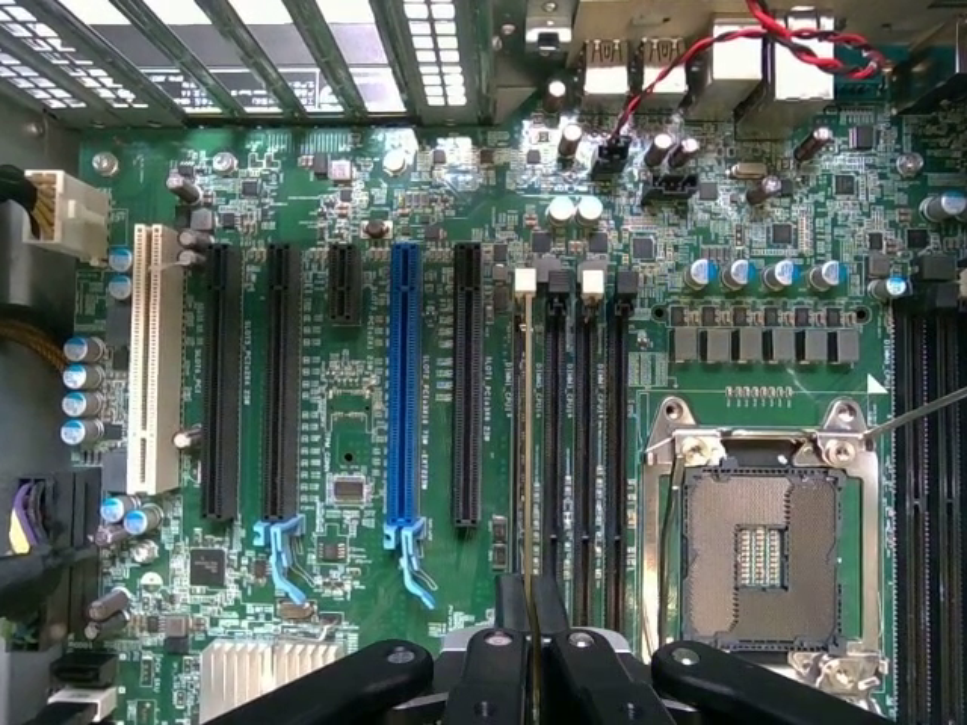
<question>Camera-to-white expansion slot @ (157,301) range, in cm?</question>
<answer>18.8 cm</answer>
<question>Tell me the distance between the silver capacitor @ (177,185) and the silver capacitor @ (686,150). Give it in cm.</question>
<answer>16.5 cm</answer>
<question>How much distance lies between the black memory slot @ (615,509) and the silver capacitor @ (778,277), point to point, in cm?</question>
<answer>9.2 cm</answer>
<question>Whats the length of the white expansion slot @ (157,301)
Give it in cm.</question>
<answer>8.5 cm</answer>
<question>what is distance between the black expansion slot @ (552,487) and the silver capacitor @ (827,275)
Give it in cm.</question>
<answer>11.2 cm</answer>
